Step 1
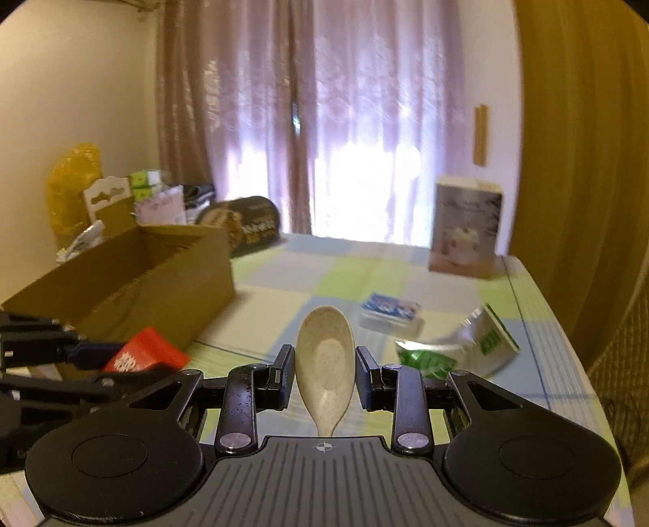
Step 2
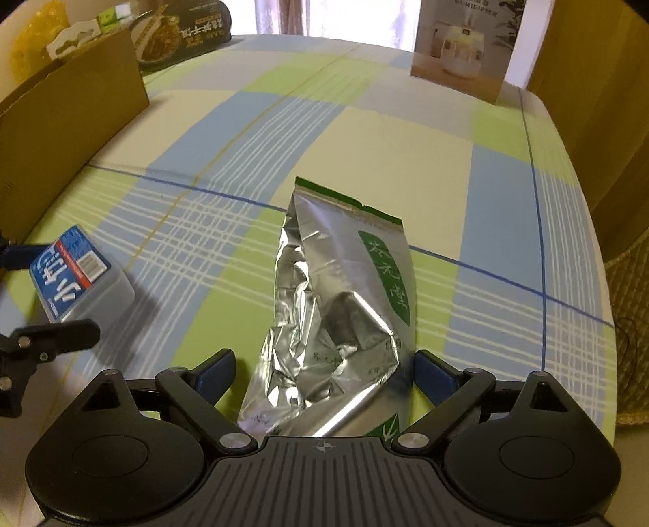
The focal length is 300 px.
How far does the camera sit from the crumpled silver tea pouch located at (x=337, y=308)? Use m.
0.110
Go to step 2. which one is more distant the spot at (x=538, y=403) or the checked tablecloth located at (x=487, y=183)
checked tablecloth located at (x=487, y=183)
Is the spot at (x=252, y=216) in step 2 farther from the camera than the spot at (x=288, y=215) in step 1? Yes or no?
no
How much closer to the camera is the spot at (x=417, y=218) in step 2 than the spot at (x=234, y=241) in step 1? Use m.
0.436
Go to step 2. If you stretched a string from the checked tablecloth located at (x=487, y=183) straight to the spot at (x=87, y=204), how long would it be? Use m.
0.386
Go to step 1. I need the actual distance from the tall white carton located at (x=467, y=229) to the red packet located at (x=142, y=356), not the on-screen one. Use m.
0.544
